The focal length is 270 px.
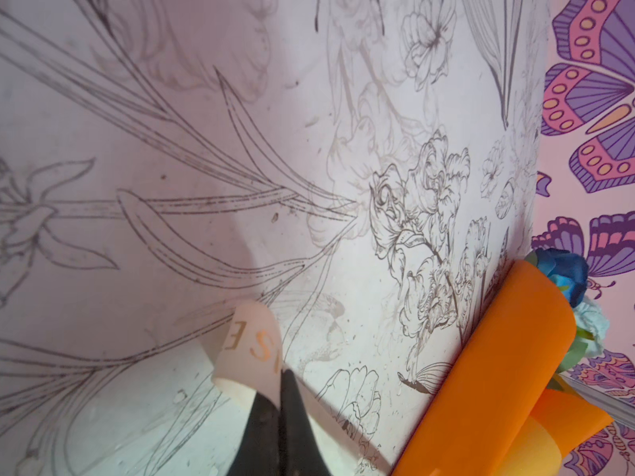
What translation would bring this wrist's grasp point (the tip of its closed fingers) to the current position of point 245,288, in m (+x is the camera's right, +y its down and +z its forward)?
(-0.013, -0.030, 0.009)

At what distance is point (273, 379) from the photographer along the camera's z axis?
8.3 cm

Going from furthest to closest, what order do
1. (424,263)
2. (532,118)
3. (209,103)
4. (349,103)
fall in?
(532,118)
(424,263)
(349,103)
(209,103)

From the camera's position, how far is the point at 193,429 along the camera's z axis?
9.9 centimetres

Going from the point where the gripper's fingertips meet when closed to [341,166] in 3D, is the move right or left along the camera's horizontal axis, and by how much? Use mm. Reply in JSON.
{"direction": "right", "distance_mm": 26}

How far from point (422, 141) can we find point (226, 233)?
0.469 ft

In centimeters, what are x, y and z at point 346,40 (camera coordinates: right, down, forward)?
(1.2, -7.9, 11.6)

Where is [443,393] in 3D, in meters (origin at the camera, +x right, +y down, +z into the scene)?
(0.129, 0.153, 0.308)

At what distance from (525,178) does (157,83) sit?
462 mm

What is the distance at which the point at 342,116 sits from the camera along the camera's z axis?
123mm

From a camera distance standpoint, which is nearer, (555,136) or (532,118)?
(532,118)

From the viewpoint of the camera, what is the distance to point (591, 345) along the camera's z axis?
386mm

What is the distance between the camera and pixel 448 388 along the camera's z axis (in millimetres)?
310

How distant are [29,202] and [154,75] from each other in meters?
0.043

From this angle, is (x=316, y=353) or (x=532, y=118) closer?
(x=316, y=353)

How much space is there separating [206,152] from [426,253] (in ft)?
0.606

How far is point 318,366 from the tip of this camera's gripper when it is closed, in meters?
0.059

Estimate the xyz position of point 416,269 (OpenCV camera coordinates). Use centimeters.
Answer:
(7.2, 2.2, 21.4)

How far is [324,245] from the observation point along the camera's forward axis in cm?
13.2

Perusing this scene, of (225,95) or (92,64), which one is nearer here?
(92,64)

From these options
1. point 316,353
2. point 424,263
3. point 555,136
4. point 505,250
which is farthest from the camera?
point 555,136

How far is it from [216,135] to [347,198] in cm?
7.3

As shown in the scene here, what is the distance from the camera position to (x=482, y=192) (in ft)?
0.937

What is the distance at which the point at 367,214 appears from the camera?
0.504 feet

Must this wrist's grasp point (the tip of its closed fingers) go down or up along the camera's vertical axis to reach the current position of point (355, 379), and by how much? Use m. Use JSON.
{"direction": "down", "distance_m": 0.037}

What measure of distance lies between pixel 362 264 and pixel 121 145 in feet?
0.421

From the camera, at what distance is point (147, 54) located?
64mm
